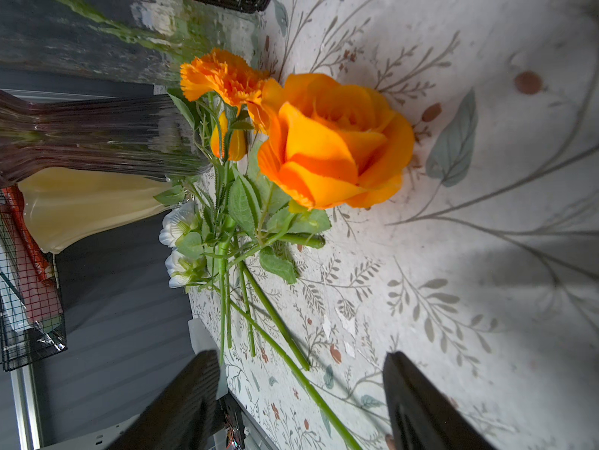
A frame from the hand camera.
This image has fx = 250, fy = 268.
The camera is separated from the loose orange rose at (335, 140) by 94 mm.
Between the spot at pixel (165, 326) and the pale yellow vase at (82, 206), the one lying at greater depth is the spot at pixel (165, 326).
The estimated depth of the spot at pixel (55, 291) from the camera is 560 mm.
Comparing the spot at pixel (307, 163) with the spot at pixel (250, 321), the nearer to the camera is the spot at pixel (307, 163).
The camera sees the spot at pixel (346, 138) at a depth of 93 mm.
From the spot at pixel (165, 326) to the spot at pixel (508, 58) it is 879 mm.
